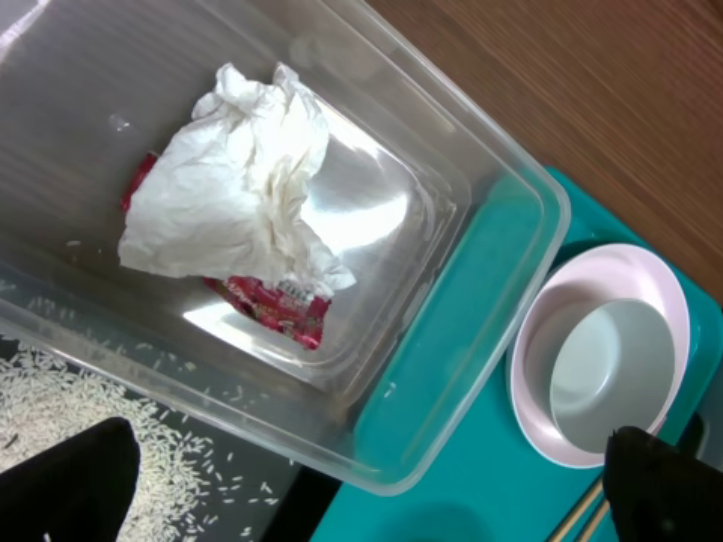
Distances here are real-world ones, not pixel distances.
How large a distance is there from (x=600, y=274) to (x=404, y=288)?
0.170 m

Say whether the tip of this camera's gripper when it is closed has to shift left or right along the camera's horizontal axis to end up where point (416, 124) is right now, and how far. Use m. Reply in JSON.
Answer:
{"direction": "right", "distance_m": 0.032}

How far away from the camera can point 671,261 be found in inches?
16.91

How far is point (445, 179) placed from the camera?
331mm

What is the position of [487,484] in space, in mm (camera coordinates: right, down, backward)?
(103, 174, -395)

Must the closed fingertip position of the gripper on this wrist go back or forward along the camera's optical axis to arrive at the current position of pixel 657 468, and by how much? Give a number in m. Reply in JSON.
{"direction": "back", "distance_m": 0.018}

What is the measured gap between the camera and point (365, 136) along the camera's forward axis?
0.316m

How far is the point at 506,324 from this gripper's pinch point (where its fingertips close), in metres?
0.180

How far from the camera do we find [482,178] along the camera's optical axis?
0.329 metres

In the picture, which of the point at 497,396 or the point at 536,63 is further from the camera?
the point at 497,396

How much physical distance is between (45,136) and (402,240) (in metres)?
0.217

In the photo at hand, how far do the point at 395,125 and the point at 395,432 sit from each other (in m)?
0.196

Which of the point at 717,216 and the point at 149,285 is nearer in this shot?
the point at 149,285

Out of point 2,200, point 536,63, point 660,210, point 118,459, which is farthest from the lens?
point 660,210

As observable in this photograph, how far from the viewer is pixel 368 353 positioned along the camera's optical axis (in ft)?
1.127

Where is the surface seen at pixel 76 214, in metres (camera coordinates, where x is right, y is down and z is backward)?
(-0.159, -0.031, -0.275)

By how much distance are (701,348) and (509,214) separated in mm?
273

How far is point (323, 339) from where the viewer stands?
0.332 metres

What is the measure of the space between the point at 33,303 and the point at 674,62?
0.494 m

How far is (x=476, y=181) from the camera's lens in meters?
0.331

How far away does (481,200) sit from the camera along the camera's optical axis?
340 millimetres

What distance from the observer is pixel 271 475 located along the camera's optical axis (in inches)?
13.12

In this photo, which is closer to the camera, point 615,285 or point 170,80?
point 170,80

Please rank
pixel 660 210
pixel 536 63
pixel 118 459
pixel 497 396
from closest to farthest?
pixel 118 459 < pixel 536 63 < pixel 497 396 < pixel 660 210

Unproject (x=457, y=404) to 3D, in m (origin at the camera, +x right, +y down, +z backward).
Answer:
(0.050, 0.070, -0.256)

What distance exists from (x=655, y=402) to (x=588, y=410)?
0.168ft

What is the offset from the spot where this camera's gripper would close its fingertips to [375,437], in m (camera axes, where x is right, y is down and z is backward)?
(0.008, 0.080, -0.239)
